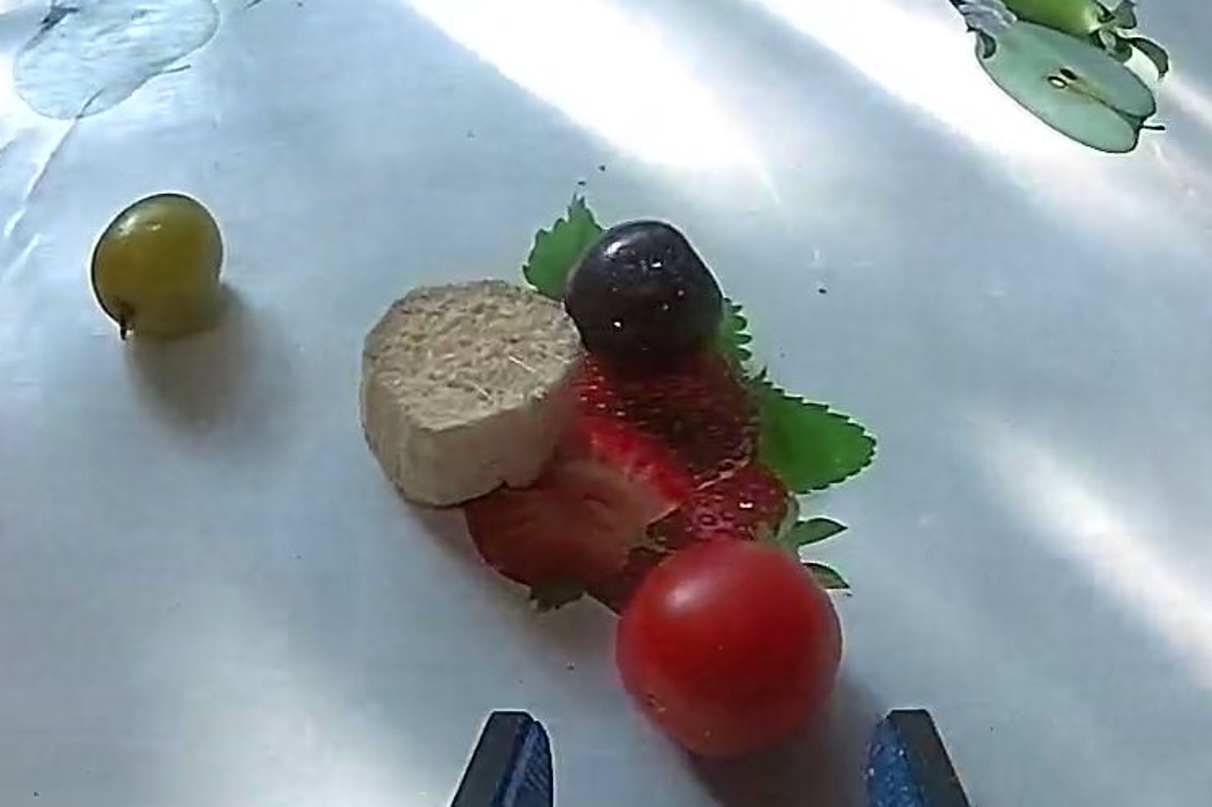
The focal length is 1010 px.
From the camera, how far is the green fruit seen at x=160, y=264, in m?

0.162 meters

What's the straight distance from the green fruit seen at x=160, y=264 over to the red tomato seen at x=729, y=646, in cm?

12.3 centimeters

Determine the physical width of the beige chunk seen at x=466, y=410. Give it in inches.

1.4 inches

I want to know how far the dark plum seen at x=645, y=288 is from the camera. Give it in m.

0.170 meters

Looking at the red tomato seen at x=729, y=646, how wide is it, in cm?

3.1 centimeters

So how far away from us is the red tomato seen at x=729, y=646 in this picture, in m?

0.138 meters

